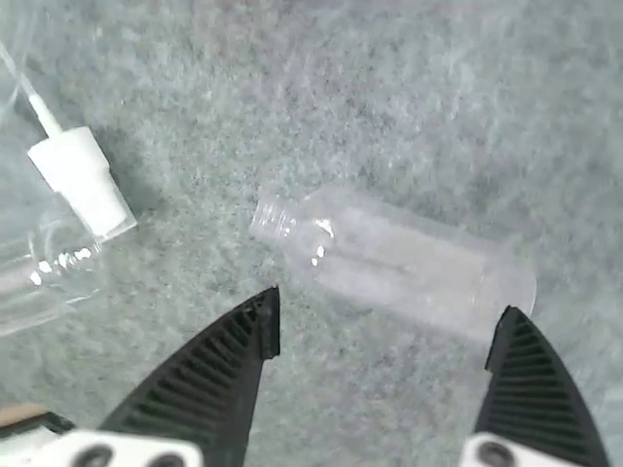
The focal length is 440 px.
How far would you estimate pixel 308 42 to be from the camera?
0.167m

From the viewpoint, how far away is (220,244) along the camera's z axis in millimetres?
193

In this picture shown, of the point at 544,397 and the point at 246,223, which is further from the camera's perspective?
the point at 246,223

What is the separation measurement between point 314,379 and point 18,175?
0.522ft

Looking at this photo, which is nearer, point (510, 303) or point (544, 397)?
point (544, 397)

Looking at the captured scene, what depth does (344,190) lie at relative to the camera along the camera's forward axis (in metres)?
0.188

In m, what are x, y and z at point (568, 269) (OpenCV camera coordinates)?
(0.115, 0.016, 0.205)

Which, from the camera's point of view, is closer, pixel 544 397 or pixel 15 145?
pixel 544 397

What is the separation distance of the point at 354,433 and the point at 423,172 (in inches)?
5.56

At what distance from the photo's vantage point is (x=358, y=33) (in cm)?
16.7

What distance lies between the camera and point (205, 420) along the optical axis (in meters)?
0.084

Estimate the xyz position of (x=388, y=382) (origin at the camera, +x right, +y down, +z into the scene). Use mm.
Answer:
(35, 75, 222)

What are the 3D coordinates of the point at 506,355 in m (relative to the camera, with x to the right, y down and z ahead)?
(0.043, 0.028, 0.103)

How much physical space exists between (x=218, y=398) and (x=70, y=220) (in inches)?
5.25

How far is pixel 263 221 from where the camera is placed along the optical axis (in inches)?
7.50

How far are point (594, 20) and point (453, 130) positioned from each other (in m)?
0.066

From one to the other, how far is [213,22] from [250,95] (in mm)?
28

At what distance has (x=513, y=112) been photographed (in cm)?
18.0

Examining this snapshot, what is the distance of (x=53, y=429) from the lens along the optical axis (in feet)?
0.719

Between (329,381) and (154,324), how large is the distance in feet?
0.293

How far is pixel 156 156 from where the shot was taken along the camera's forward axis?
17.9 centimetres
